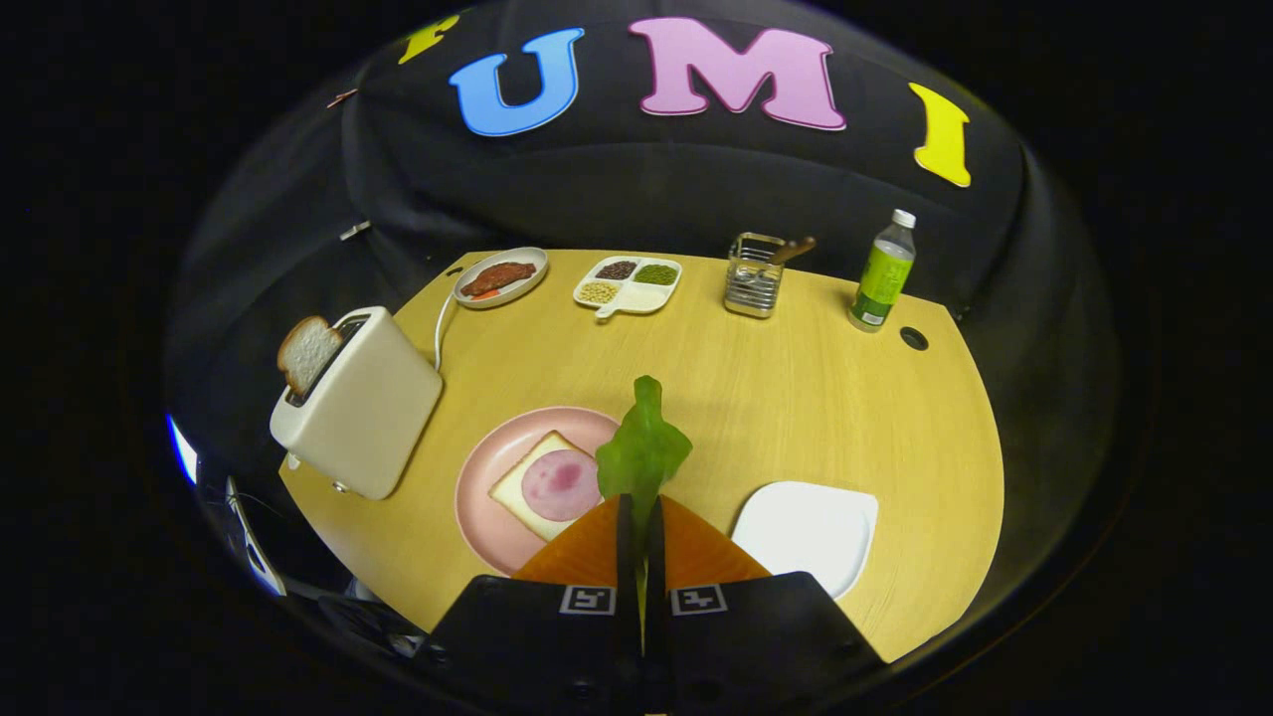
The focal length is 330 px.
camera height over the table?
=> Approximately 29.1 cm
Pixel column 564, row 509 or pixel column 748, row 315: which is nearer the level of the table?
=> Pixel column 748, row 315
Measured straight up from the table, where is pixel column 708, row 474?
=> Approximately 0.0 cm
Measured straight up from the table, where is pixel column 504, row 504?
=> Approximately 2.1 cm
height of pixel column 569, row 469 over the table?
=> Approximately 2.2 cm
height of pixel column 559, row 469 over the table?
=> Approximately 2.2 cm
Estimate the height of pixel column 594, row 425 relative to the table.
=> Approximately 1.7 cm
